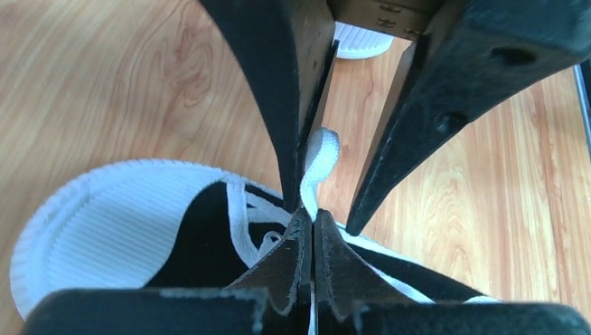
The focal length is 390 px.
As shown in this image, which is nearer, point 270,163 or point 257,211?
point 257,211

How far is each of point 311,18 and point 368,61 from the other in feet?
0.670

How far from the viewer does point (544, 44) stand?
5.9 cm

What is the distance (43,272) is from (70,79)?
4.25 inches

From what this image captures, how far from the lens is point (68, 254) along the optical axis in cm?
13.5

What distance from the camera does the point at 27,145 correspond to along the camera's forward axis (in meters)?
0.181

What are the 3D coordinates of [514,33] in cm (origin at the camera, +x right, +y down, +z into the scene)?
(3.5, -2.1, 6.0)

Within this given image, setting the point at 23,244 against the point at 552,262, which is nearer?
the point at 23,244

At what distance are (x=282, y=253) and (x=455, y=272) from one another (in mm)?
187

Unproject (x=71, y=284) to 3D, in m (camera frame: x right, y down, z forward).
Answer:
(-0.074, 0.039, 0.132)

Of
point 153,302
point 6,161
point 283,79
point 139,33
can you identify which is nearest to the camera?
point 153,302

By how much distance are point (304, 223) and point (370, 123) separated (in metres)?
0.155

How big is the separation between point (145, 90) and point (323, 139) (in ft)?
0.421

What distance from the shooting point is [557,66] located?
65 mm

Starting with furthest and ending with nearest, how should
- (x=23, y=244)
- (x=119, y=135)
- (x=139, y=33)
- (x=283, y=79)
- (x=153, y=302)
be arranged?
(x=139, y=33), (x=119, y=135), (x=23, y=244), (x=283, y=79), (x=153, y=302)

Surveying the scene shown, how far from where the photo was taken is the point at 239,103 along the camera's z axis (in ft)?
0.762

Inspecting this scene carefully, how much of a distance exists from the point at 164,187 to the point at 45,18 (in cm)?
12.4

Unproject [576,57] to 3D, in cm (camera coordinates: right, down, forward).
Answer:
(4.5, -1.8, 5.9)

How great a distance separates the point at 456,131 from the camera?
103 millimetres

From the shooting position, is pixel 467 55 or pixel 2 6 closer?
pixel 467 55

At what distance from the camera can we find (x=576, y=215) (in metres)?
0.321

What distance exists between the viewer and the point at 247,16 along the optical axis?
0.079 metres

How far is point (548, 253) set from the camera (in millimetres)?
288
